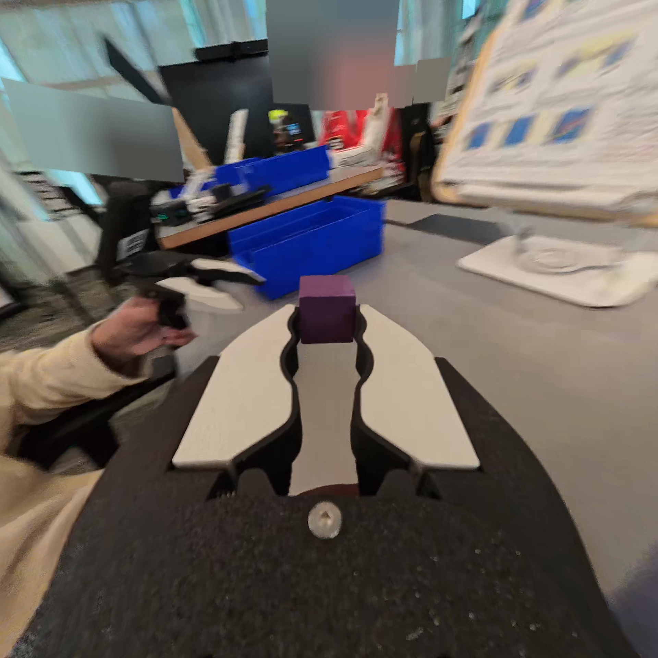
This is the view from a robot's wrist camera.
**What's the depth of the surface at (x=10, y=516) in this frame (inches)? No need to be exact.**
11

**Of the surface at (x=411, y=508) and the surface at (x=197, y=130), which one is farther from the camera?**
surface at (x=197, y=130)

**What distance is the surface at (x=169, y=17) from the camera at (inches)? No need to be exact.**
137

**Say the depth of the surface at (x=488, y=35). Answer in inches. No need to be exact.**
114

**Range to the surface at (x=534, y=197) (inches)? No need to be exact.**
12

**Measure the surface at (x=197, y=130) to the surface at (x=411, y=508), straight line. Answer in inches. No need to be exact.**
168

**How far apart, point to point, are the surface at (x=488, y=35) and the surface at (x=169, y=17) (inches)? No need to be exact.**
151

